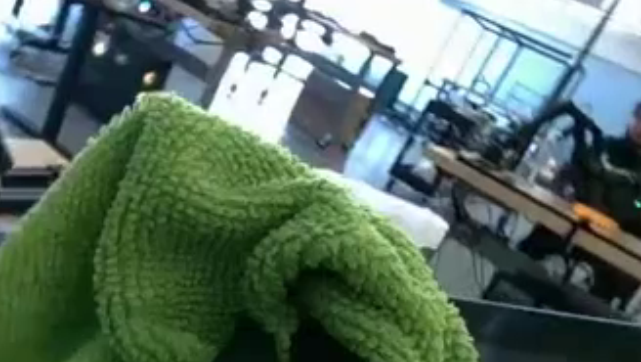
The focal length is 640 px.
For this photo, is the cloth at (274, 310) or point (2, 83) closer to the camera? the cloth at (274, 310)
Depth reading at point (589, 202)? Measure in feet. 8.2 ft
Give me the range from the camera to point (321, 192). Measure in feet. 0.3 ft
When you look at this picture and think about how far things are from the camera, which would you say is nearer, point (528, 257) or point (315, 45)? point (528, 257)
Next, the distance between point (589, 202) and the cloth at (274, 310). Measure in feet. 8.5 ft
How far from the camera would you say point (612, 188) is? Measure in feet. 8.2 ft
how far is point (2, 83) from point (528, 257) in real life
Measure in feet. 9.1 ft
